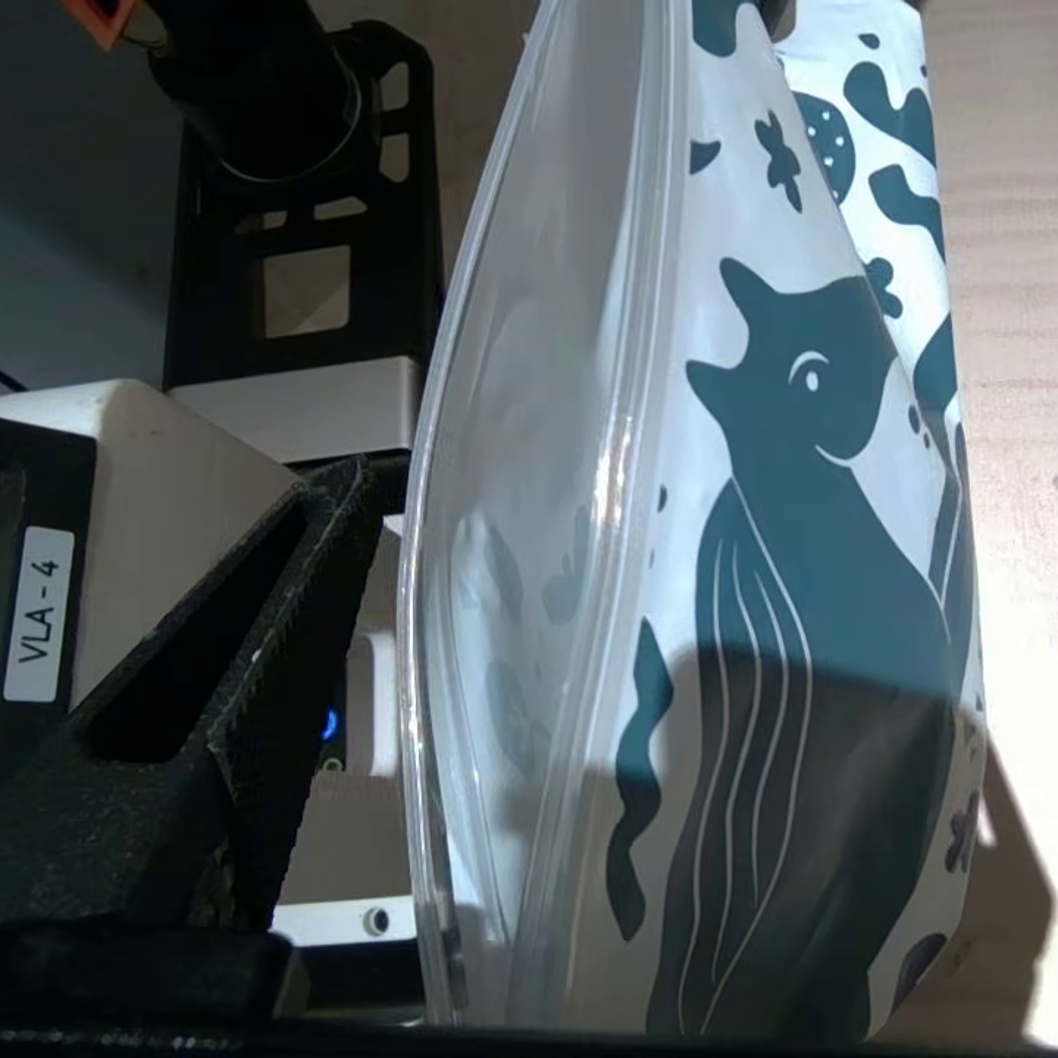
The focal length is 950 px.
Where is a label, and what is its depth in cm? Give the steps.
Pixel: (33, 663)
Edges: (28, 702), (54, 529)
Apparent size = √((54 - 28)² + (702 - 529)²) = 175 px
Physical size ≈ 4.0 cm
Distance = focal length · physical size / apparent size = 950 · 4.0 / 175 = 21.7 cm
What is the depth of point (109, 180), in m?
0.900
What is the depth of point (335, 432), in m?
0.474
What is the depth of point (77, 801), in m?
0.071
